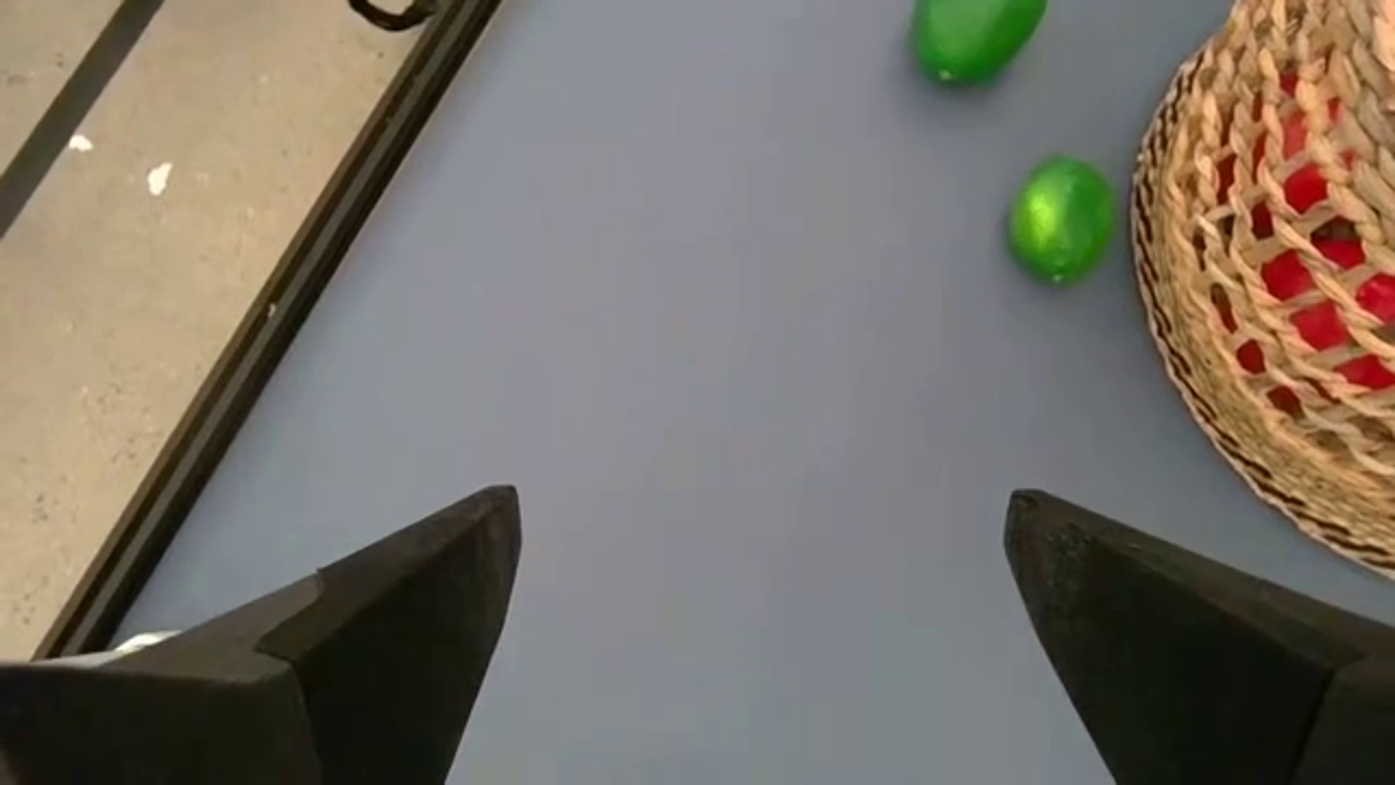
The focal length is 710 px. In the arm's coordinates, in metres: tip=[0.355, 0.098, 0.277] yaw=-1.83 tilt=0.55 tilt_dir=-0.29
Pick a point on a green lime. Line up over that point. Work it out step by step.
Green lime: pixel (1062, 208)
Spot straight below the gripper: (714, 538)
Offset right in the image: about 0.180 m
Offset up in the image: about 0.167 m
Image right, in the arm's axes = (cos(yaw), sin(yaw)) = (cos(-1.83), sin(-1.83)) = (-0.256, -0.967)
Image up, in the arm's axes = (-sin(yaw), cos(yaw)) = (0.967, -0.256)
Move = offset right * image right + offset up * image up = 0.180 * (-0.256, -0.967) + 0.167 * (0.967, -0.256) = (0.115, -0.217) m
New position = tip + move = (0.355, 0.098) + (0.115, -0.217) = (0.470, -0.119) m
Length of the move = sqrt(0.115^2 + (-0.217)^2) = 0.246 m
Lined up before the move (within 0.02 m)? 0.246 >= 0.02, so no
